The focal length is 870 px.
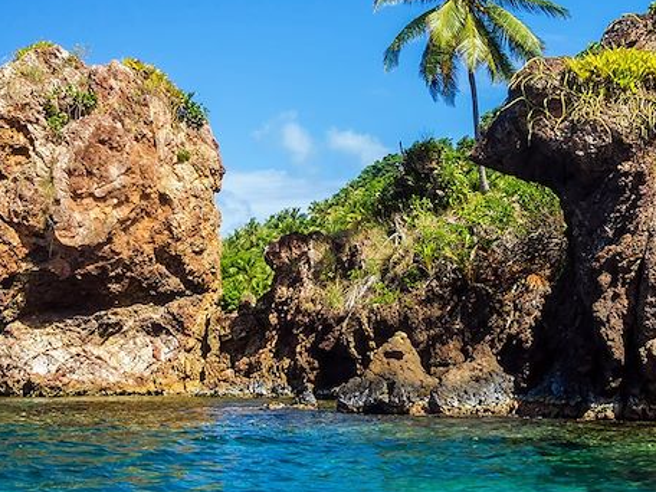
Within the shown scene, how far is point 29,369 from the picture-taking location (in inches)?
994

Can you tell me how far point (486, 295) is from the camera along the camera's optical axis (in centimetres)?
1791

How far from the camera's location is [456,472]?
968 centimetres

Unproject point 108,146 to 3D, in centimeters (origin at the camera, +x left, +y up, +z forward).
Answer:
(619, 285, 2532)

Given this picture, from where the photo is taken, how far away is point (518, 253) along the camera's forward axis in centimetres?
1801

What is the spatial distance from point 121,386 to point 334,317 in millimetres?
7317

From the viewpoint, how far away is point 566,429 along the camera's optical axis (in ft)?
41.3

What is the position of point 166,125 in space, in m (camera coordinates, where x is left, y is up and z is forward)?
(4.91, 3.68, 27.08)

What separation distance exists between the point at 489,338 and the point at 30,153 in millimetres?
14791

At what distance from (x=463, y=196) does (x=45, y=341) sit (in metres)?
12.5

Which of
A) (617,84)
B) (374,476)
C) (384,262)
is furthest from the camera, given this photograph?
(384,262)

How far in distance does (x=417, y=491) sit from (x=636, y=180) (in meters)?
7.46

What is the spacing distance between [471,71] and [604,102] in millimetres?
11984

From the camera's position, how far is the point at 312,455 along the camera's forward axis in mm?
11522

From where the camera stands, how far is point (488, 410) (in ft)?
50.9

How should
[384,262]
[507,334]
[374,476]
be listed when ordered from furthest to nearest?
[384,262] → [507,334] → [374,476]

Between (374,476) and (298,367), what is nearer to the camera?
(374,476)

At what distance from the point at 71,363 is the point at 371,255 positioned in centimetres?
952

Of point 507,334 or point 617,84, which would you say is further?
point 507,334

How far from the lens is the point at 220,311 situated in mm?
26968

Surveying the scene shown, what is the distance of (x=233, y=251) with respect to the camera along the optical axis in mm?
31666

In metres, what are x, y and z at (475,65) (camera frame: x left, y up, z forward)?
(-4.44, 5.44, 25.83)

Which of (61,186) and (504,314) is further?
(61,186)
